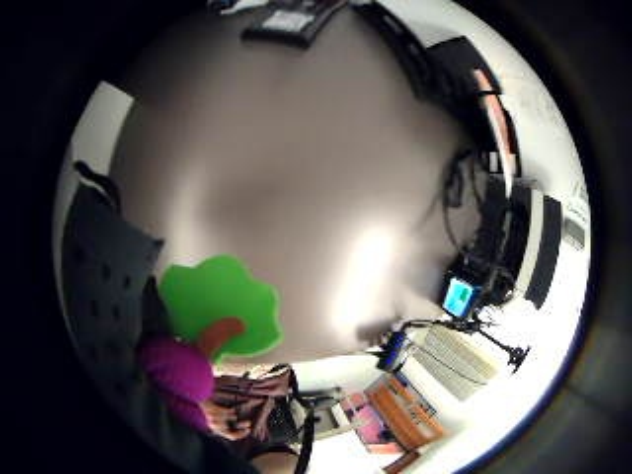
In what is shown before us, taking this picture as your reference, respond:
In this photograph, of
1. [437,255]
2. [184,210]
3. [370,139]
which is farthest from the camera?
[437,255]

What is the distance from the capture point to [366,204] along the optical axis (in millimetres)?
185

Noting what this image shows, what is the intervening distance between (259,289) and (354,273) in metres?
0.124

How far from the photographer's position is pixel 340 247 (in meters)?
0.183

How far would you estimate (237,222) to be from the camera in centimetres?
13.8

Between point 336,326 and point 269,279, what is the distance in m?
0.135

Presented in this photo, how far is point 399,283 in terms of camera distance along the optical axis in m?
0.239

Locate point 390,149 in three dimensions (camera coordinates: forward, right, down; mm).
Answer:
(184, 98, -113)

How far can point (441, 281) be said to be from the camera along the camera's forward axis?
0.899ft

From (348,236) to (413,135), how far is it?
207mm

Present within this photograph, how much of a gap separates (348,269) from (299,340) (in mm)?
134

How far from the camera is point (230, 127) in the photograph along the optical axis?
11.4cm

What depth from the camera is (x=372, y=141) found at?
0.172 meters

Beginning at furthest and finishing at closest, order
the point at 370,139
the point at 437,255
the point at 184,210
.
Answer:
the point at 437,255
the point at 370,139
the point at 184,210

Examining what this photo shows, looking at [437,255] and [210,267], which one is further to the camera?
[437,255]

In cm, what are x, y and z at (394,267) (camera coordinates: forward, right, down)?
(22.6, 12.1, 6.5)

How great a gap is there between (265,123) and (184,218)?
128mm

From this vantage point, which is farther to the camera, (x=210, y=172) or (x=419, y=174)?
(x=419, y=174)

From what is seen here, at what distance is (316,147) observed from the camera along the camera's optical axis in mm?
150

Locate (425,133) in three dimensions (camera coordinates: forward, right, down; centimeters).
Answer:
(20.6, 19.3, -17.5)

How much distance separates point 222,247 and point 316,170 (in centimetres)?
12.9

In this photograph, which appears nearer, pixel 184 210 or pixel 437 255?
pixel 184 210

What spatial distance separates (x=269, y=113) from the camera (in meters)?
0.125
